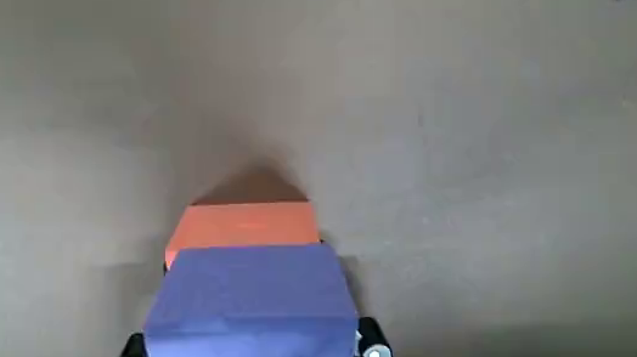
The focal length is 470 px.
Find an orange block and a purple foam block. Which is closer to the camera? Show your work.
Orange block: pixel (253, 224), depth: about 21.9 cm
Purple foam block: pixel (251, 328), depth: about 12.9 cm
Comparison: 12.9 < 21.9
Closer: purple foam block
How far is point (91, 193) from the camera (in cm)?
23.7
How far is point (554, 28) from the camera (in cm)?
21.6
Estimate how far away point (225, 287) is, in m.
0.145
